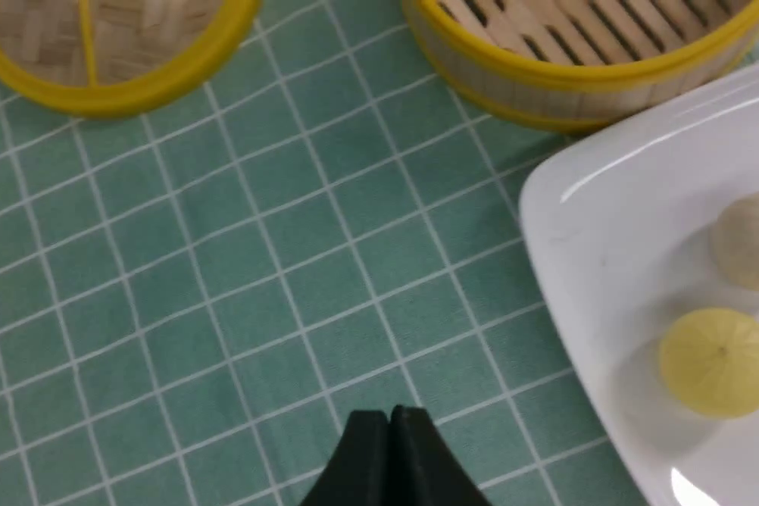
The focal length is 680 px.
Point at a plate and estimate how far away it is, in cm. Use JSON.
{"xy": [596, 228], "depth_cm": 38.4}
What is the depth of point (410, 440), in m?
0.10
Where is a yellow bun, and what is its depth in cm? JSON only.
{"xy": [721, 363], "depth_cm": 32.4}
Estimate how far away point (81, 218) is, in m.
0.46
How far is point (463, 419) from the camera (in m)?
0.39
